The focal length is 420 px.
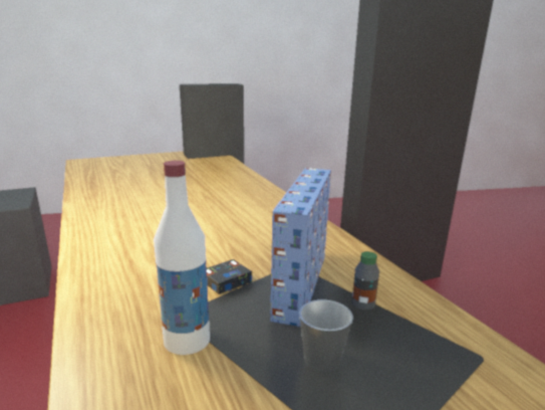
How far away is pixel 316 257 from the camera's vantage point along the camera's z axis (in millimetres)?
830

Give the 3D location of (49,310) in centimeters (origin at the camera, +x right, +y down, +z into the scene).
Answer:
(-99.0, 47.0, 181.7)

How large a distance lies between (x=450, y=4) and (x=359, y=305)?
1.403 m

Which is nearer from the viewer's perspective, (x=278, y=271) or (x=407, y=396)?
(x=407, y=396)

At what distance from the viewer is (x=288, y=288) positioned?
2.324 ft

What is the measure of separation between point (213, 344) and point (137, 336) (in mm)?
134

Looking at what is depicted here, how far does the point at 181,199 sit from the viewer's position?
0.592 m

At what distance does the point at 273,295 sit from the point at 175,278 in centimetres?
19.1

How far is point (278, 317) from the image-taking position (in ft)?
2.402

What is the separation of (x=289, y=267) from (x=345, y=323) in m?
0.128

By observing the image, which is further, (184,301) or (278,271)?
(278,271)

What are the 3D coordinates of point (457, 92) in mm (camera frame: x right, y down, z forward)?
(785, -470, 1819)

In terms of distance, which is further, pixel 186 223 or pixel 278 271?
pixel 278 271

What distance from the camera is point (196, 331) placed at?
0.645 metres

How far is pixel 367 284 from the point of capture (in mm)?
764

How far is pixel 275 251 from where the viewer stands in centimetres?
69.2

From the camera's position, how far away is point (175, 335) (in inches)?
25.20
